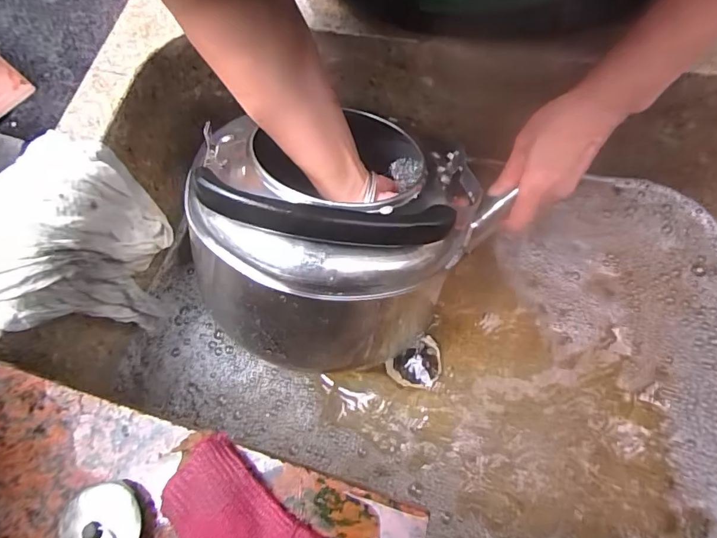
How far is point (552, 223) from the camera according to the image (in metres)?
0.470

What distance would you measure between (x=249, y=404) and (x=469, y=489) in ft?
0.687

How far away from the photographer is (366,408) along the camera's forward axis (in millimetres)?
418

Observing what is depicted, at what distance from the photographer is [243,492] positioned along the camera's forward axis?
0.781 feet

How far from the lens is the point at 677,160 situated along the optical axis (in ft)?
1.377

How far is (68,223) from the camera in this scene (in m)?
0.335

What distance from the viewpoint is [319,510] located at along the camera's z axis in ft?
0.799

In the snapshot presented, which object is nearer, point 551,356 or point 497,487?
point 497,487

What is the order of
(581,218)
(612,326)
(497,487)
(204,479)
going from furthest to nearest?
1. (581,218)
2. (612,326)
3. (497,487)
4. (204,479)

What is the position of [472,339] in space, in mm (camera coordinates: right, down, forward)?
(120, 74, 477)

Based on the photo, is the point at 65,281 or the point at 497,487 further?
the point at 497,487

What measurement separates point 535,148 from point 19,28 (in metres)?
1.722

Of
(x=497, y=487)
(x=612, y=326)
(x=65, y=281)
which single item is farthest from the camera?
(x=612, y=326)

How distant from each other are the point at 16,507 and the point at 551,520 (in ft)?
1.237

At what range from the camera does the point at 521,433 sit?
398mm

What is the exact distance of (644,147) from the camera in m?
0.421

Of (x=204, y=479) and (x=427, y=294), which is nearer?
(x=204, y=479)

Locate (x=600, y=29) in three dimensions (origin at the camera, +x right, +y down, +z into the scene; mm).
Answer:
(179, -177, 337)

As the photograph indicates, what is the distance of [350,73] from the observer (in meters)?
0.414

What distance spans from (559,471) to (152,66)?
1.628ft

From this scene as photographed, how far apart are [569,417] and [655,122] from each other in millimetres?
266

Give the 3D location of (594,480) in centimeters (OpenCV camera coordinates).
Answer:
(19.8, 17.8, 38.3)

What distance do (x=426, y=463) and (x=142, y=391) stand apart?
281 mm
